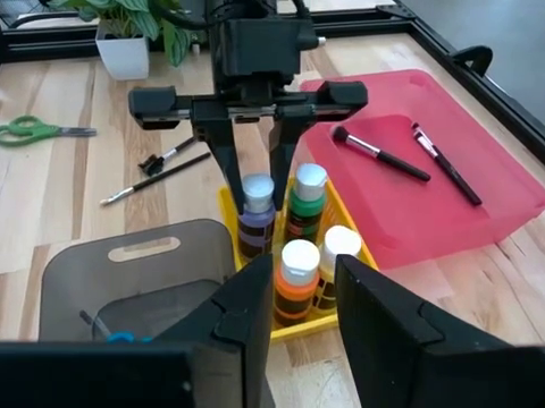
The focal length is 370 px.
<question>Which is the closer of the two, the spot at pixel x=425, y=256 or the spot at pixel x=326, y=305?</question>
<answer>The spot at pixel x=326, y=305 is nearer.</answer>
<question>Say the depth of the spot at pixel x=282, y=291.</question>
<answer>Its depth is about 27.4 cm.</answer>
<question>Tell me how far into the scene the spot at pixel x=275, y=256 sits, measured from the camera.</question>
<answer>Its depth is about 37.7 cm.</answer>
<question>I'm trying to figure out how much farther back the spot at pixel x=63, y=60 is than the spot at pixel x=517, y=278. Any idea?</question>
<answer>Looks like 22.3 cm.</answer>
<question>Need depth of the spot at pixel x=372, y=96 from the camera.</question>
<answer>Its depth is about 51.7 cm.</answer>
